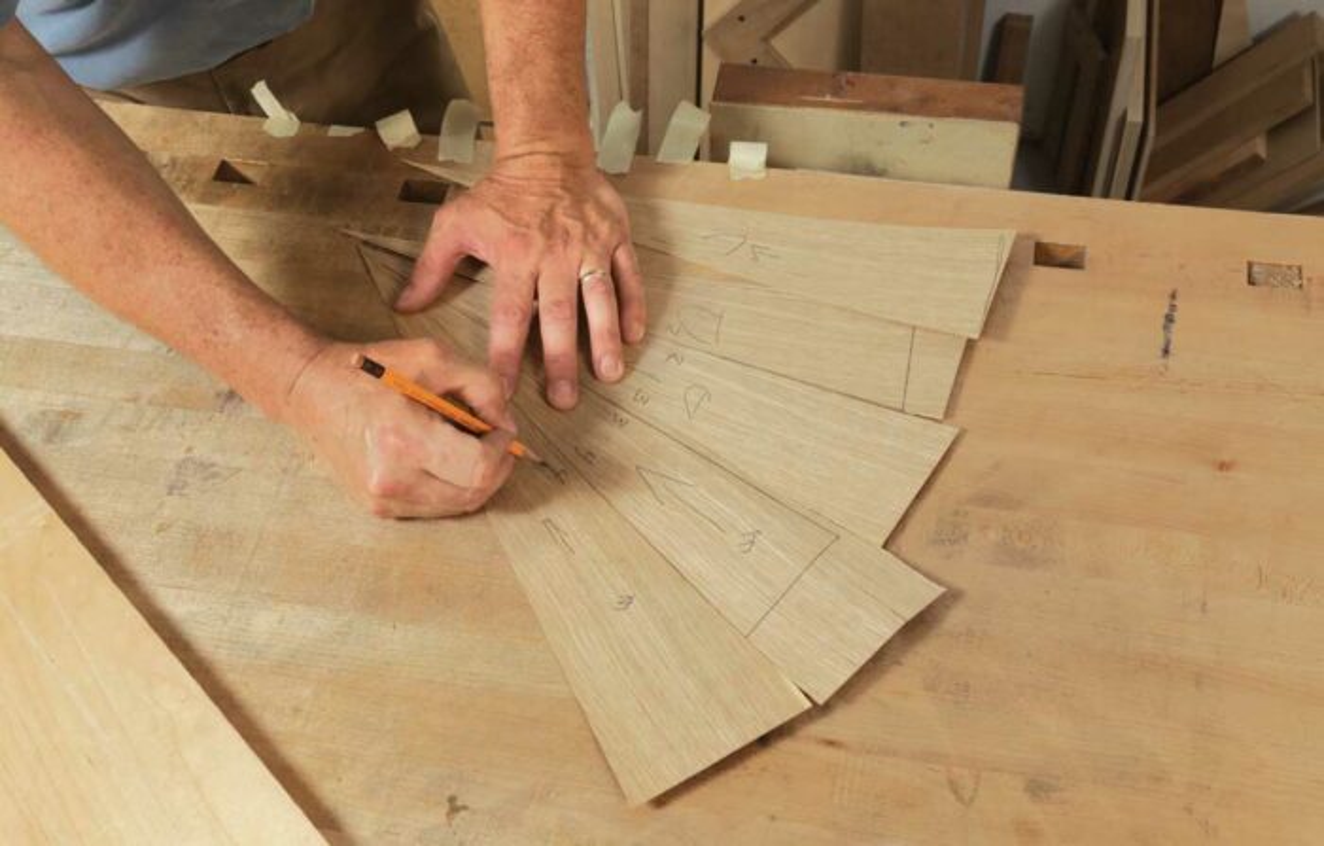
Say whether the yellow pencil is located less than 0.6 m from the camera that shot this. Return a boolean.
False
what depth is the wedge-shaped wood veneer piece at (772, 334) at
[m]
~1.4 m
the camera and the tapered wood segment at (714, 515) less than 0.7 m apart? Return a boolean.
False
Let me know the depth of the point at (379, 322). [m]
~1.5 m
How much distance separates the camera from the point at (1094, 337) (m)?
~1.4 m
